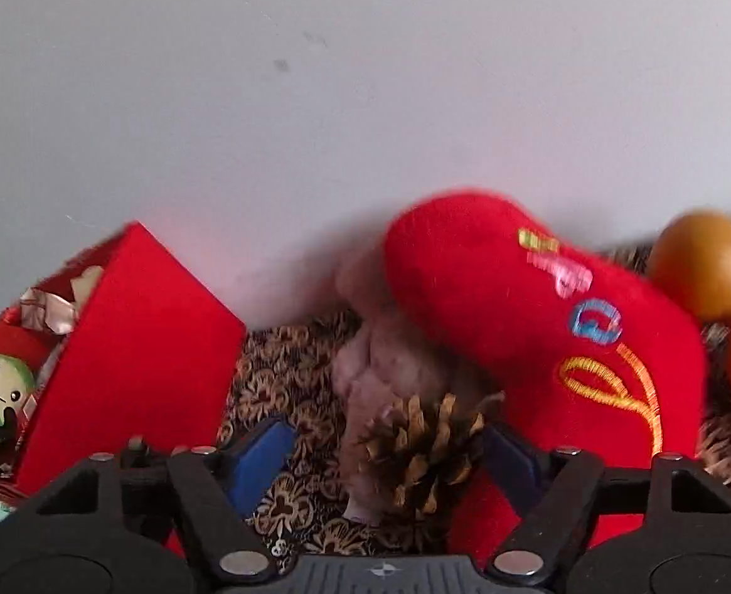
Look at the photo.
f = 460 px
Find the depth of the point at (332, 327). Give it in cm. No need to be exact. ~31 centimetres
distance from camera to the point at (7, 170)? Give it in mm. ~239 millimetres
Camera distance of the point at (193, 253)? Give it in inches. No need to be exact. ~11 inches
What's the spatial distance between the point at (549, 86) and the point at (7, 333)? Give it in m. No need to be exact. ~0.50 metres
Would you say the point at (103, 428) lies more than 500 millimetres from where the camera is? No
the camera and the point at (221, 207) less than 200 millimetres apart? No
